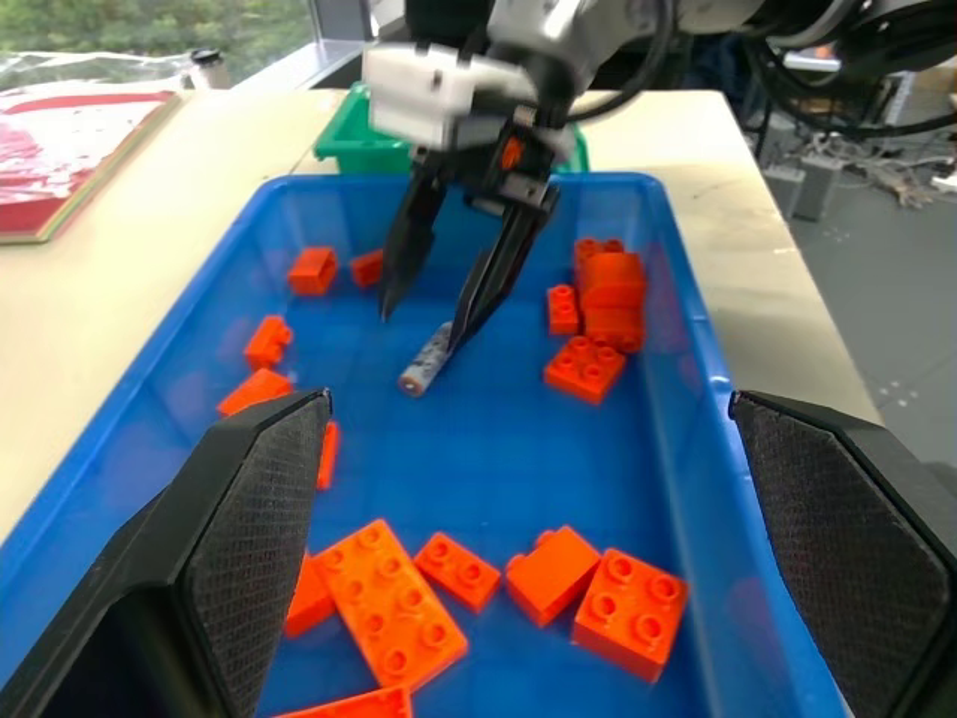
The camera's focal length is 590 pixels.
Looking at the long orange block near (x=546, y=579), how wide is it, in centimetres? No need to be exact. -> Roughly 2 centimetres
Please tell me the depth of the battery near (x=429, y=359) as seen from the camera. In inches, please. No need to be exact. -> Roughly 12 inches
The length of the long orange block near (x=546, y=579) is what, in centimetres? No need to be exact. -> Roughly 3 centimetres
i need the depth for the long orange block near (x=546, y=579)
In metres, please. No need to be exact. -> Roughly 0.21 metres
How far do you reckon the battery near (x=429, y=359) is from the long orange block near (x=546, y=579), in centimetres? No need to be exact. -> Roughly 13 centimetres
